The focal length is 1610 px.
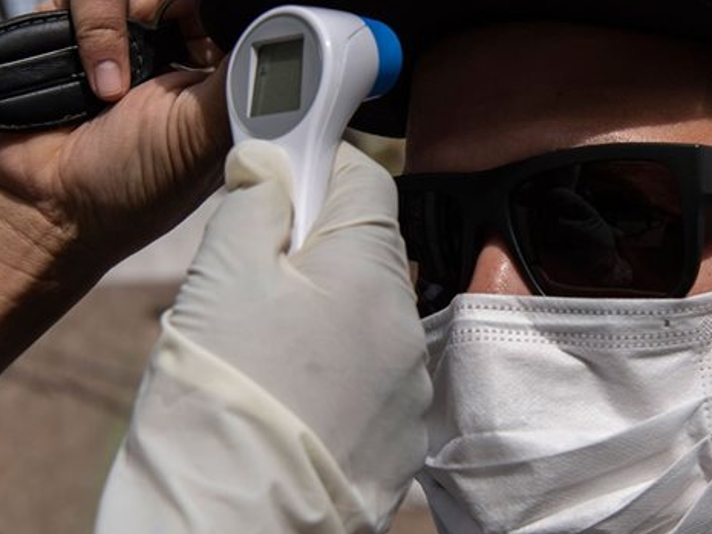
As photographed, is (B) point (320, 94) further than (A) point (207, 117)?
No

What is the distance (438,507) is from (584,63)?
55 centimetres

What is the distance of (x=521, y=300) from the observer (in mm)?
1807

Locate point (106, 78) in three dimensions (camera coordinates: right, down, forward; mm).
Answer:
(-317, -239, 2053)

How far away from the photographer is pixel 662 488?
1.77 meters

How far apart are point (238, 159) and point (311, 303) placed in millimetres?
201

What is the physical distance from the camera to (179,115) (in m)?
1.93

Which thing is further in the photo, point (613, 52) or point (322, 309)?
point (613, 52)

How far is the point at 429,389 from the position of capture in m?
1.41

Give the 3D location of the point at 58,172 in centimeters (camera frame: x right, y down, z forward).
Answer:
(-38, -12, 210)

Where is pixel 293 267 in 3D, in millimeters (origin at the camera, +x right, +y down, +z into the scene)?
(-53, 0, 1371)

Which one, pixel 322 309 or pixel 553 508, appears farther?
pixel 553 508

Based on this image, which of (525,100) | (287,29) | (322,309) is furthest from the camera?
(525,100)

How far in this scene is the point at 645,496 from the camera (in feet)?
5.81

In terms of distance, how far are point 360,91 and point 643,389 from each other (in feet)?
1.61

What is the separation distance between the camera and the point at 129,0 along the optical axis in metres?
2.11

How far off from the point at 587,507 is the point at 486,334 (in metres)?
0.22

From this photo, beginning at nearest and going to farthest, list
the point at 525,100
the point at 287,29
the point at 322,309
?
1. the point at 322,309
2. the point at 287,29
3. the point at 525,100

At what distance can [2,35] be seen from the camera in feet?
6.73

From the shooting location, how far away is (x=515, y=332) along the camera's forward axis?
1806mm

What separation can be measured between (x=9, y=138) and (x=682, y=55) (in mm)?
897

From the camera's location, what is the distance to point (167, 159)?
6.38 ft

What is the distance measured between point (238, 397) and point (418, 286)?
0.72 m
